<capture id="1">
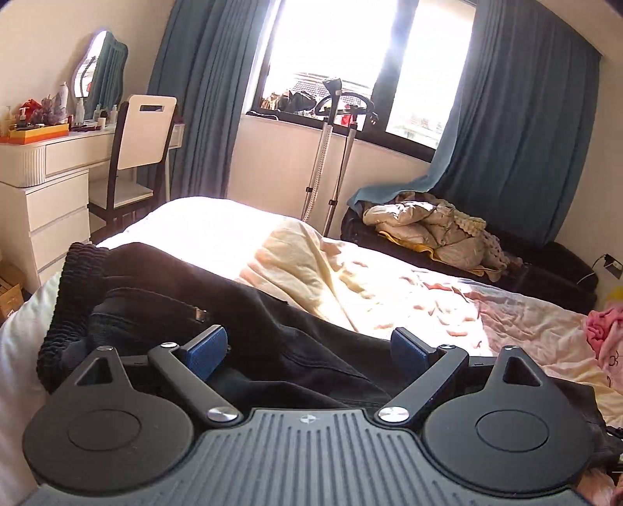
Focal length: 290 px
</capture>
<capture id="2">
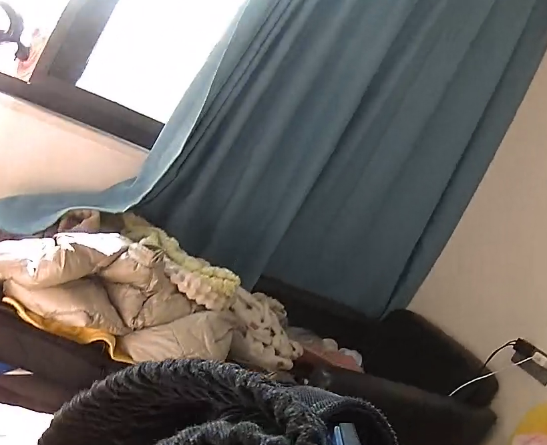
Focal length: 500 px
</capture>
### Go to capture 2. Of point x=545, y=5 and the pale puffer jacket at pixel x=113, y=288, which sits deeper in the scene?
point x=545, y=5

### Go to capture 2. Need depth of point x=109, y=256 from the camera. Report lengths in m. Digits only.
1.08

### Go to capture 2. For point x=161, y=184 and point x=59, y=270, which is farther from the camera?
point x=161, y=184

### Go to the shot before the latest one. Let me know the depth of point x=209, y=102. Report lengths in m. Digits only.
1.57

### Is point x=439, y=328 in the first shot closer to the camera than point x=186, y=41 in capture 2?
yes

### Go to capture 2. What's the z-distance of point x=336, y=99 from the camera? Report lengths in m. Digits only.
1.64

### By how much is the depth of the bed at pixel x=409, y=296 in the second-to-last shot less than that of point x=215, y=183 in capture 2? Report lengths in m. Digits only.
0.99

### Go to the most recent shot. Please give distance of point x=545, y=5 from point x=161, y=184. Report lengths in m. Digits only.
1.77

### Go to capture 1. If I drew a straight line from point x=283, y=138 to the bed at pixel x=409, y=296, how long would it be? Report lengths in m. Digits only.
1.44

